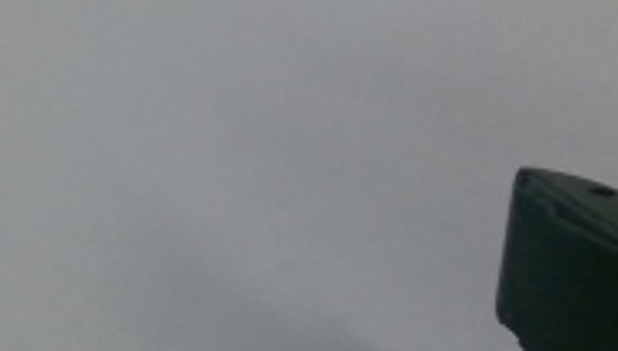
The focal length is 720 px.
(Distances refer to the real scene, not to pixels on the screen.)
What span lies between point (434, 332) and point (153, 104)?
0.09 meters

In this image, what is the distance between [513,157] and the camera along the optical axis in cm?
16.9

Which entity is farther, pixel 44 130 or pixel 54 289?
pixel 44 130

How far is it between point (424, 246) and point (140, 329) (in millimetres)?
61

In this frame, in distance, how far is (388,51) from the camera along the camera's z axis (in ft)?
0.62

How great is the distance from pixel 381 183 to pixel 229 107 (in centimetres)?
4.1

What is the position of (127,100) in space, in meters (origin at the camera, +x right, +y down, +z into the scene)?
(-0.046, -0.019, 0.178)

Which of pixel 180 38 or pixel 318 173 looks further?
pixel 180 38

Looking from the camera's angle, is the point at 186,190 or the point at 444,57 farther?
the point at 444,57

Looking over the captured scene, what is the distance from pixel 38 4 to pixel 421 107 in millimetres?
111

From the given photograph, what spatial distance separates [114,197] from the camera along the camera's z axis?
0.16 m

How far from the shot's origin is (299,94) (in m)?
0.18

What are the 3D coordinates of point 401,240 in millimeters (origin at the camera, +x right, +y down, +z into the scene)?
(18, 13, 157)

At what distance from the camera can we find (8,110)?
175 millimetres

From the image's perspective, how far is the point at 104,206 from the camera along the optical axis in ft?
0.53

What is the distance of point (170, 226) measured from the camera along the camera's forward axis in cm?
15.7

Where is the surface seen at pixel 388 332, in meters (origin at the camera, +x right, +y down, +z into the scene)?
(0.015, 0.030, 0.145)

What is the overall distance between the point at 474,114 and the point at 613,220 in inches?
3.57

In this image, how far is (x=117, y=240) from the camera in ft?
0.51

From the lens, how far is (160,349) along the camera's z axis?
0.463 feet

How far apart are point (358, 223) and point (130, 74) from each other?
0.07 metres
